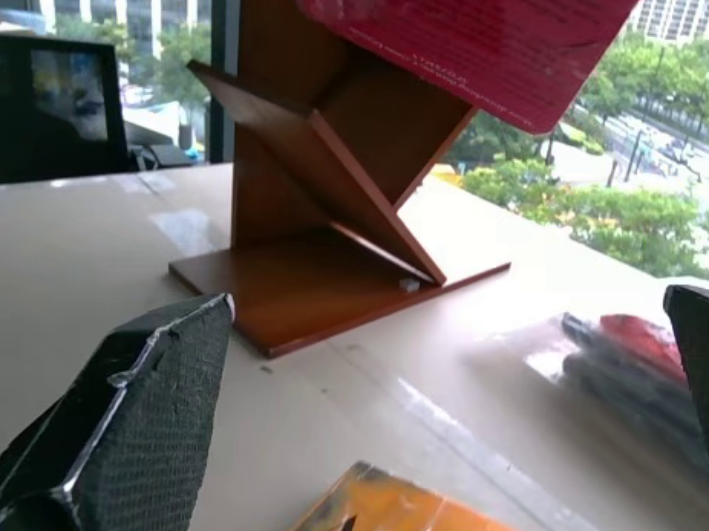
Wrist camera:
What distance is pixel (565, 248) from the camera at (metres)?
Along the camera's viewing axis, pixel (565, 248) is 0.683 m out.
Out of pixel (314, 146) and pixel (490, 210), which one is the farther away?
Of the pair pixel (314, 146) and pixel (490, 210), the one farther out is pixel (490, 210).
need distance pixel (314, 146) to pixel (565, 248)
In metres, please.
Measured in 3D, the distance from pixel (314, 146) to pixel (565, 248) is 0.381 m.
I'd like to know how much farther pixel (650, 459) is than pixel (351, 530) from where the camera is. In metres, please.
From the camera, pixel (650, 459) is more distant than pixel (351, 530) by 0.090 m.
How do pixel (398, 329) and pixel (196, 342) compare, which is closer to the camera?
Between pixel (398, 329) and pixel (196, 342), the one more in the foreground is pixel (196, 342).
